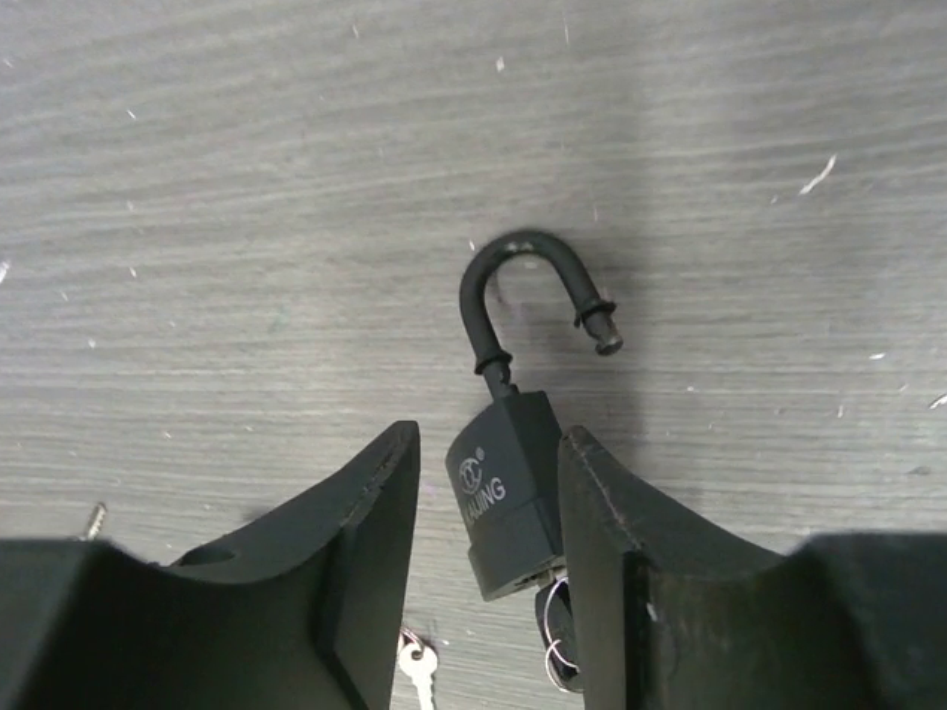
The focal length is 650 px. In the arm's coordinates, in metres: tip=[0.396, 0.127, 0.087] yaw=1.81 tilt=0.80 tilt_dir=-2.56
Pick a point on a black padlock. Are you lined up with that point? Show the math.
Black padlock: pixel (503, 452)
Spot straight below the gripper: (530, 407)
Gap right in the picture ≈ -0.006 m
Gap up in the picture ≈ -0.012 m
Picture right, in the arm's axes = (cos(yaw), sin(yaw)) = (cos(1.81), sin(1.81)) = (-0.237, 0.972)
Picture up, in the arm's axes = (-sin(yaw), cos(yaw)) = (-0.972, -0.237)
Move = gap right * picture right + gap up * picture up = -0.006 * (-0.237, 0.972) + (-0.012) * (-0.972, -0.237) = (0.013, -0.003) m
New position = tip + move = (0.396, 0.127) + (0.013, -0.003) = (0.409, 0.124) m
Distance to move = sqrt(0.013^2 + (-0.003)^2) = 0.013 m
Lined up (within 0.02 m)? 0.013 < 0.02, so yes
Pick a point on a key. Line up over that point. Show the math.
Key: pixel (415, 658)
Spot straight below the gripper: (530, 407)
Gap right in the picture ≈ -0.057 m
Gap up in the picture ≈ -0.112 m
Picture right, in the arm's axes = (cos(yaw), sin(yaw)) = (cos(1.81), sin(1.81)) = (-0.237, 0.972)
Picture up, in the arm's axes = (-sin(yaw), cos(yaw)) = (-0.972, -0.237)
Move = gap right * picture right + gap up * picture up = -0.057 * (-0.237, 0.972) + (-0.112) * (-0.972, -0.237) = (0.122, -0.029) m
New position = tip + move = (0.396, 0.127) + (0.122, -0.029) = (0.518, 0.098) m
Distance to move = sqrt(0.122^2 + (-0.029)^2) = 0.125 m
Lined up before the move (within 0.02 m)? 0.125 >= 0.02, so no
